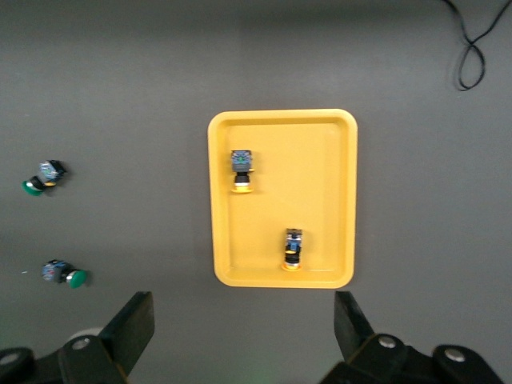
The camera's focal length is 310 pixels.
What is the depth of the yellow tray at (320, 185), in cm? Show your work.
Actual size ≈ 33.2 cm
Edges: (282, 110), (282, 287)
Size in pixels = 287 − 110 = 177 px
Distance from the camera = focal length × actual size ÷ size in pixels = 310 × 33.2 ÷ 177 = 58.1 cm
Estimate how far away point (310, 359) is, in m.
0.645
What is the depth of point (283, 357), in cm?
65.0
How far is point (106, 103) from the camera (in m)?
0.604
